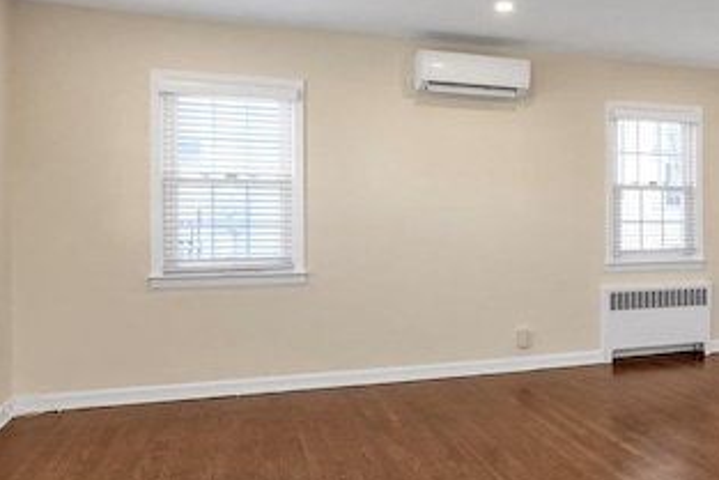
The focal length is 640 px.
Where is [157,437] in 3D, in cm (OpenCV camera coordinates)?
(-108, 109, 388)

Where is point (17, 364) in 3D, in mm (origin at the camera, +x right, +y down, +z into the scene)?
(-2063, 758, 4473)

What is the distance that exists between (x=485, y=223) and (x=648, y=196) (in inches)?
61.7

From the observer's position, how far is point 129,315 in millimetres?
4554

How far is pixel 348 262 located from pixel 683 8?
2892 mm

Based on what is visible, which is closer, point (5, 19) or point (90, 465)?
point (90, 465)

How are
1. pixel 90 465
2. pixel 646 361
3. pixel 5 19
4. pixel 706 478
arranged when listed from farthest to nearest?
1. pixel 646 361
2. pixel 5 19
3. pixel 90 465
4. pixel 706 478

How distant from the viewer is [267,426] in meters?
3.97

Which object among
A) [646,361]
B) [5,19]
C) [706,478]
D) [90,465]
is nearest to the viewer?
[706,478]

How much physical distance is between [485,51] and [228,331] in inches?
111

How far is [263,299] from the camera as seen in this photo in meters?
4.67

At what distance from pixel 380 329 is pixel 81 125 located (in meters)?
2.41

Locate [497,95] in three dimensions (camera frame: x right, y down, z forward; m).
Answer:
(1.09, -1.13, 4.77)

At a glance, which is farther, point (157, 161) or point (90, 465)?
point (157, 161)

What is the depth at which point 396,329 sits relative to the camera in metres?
4.83

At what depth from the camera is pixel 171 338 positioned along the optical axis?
181 inches

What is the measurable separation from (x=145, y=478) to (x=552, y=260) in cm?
323

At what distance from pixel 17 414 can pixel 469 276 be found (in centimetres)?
307

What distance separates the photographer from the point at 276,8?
4.21 metres

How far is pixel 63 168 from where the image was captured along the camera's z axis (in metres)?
4.47

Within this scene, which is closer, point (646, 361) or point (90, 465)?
point (90, 465)

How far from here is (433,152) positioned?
15.8 feet

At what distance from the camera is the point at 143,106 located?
4505 mm
